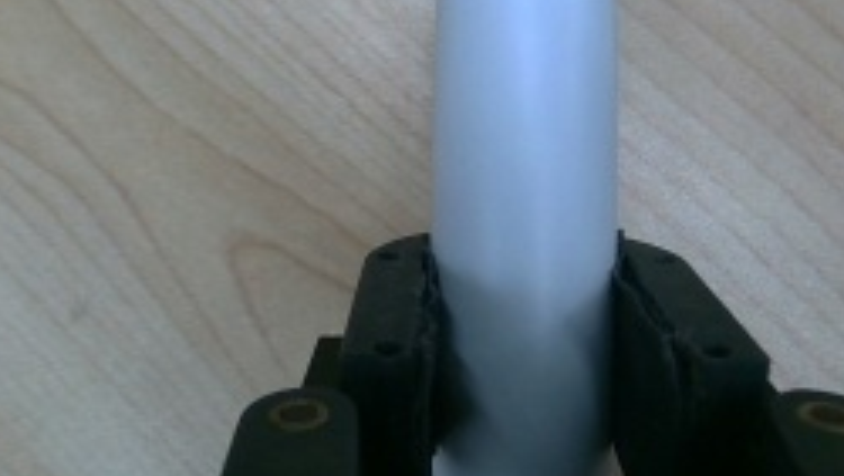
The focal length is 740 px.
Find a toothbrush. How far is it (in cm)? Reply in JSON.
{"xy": [521, 234], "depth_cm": 8.3}
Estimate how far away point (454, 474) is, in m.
0.09
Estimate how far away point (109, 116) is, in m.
0.11
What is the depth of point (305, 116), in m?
0.11
